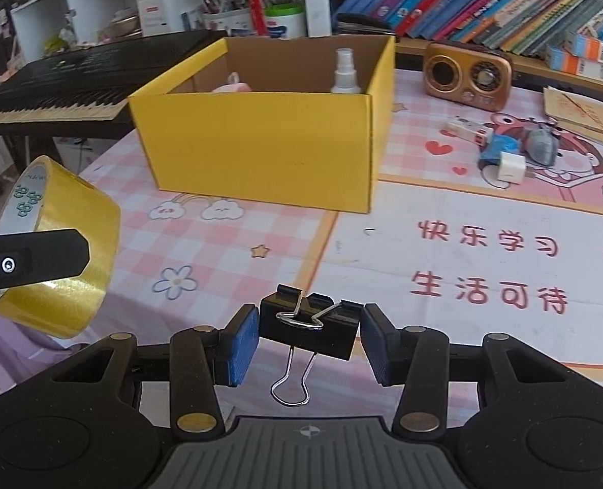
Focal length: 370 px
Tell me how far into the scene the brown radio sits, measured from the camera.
I'd say 18.8 inches.

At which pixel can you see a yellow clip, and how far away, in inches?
This image doesn't seem to have a yellow clip in it.

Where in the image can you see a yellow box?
(x=265, y=149)

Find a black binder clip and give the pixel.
(x=308, y=328)

